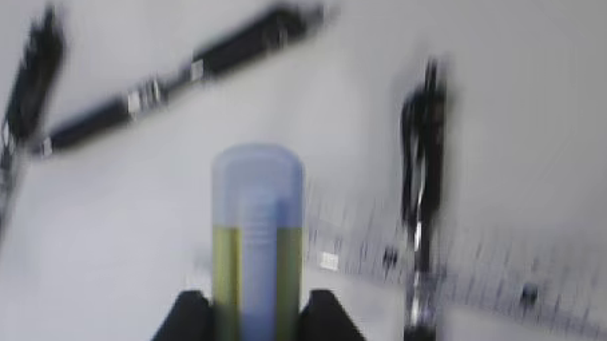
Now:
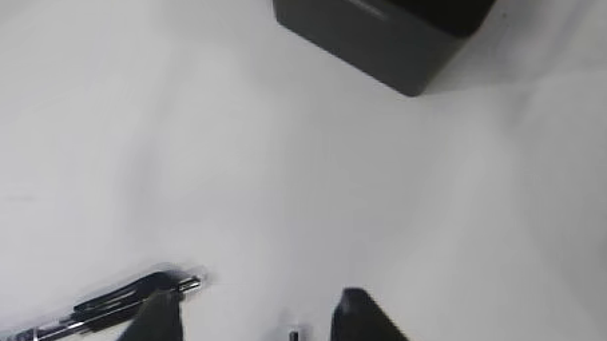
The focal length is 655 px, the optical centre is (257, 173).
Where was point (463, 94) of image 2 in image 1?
out of view
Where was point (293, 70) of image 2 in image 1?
out of view
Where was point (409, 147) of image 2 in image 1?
out of view
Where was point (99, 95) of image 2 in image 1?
out of view
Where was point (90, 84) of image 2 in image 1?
out of view
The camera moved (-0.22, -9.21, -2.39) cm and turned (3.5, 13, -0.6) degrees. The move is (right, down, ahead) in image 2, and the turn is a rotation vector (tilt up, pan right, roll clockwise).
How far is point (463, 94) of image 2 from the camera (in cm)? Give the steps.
In image 1: out of view, so can't triangulate
Estimated depth ~ 28.6 cm
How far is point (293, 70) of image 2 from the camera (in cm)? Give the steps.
In image 1: out of view, so can't triangulate
Estimated depth ~ 29.5 cm
